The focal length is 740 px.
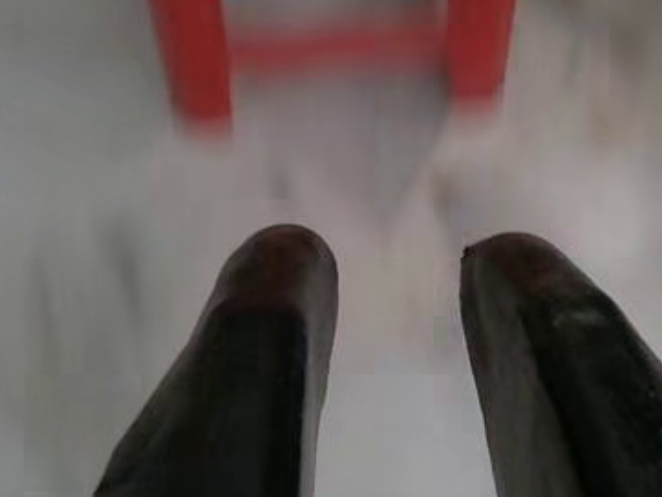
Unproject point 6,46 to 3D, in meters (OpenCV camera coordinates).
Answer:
(-0.357, -0.223, 0.828)

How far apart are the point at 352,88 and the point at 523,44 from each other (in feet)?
0.649

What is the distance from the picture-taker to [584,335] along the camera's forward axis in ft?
0.223

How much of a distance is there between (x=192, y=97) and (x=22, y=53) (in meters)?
0.223

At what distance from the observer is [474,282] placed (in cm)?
9.6

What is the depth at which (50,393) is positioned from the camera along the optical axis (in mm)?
689

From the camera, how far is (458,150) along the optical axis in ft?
2.518

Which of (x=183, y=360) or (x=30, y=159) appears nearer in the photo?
(x=183, y=360)

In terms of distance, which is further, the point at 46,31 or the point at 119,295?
the point at 46,31

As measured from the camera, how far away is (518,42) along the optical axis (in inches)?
31.56

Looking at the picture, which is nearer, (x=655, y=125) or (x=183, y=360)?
(x=183, y=360)

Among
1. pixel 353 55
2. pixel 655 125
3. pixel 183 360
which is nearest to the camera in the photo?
pixel 183 360

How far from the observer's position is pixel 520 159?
76.3cm

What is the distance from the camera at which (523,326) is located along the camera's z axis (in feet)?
0.241

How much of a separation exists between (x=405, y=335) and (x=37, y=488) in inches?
13.67

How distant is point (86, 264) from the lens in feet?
2.447

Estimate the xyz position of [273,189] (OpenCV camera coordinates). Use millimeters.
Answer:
(-58, -61, 761)

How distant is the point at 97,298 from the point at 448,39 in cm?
41.4

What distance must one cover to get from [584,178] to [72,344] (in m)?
0.532

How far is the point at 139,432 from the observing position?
69 millimetres

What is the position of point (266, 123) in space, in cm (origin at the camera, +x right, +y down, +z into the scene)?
(-6.8, -13.3, 78.7)

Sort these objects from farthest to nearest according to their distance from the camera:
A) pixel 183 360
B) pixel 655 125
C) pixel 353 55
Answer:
pixel 655 125, pixel 353 55, pixel 183 360

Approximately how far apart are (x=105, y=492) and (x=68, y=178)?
2.508ft
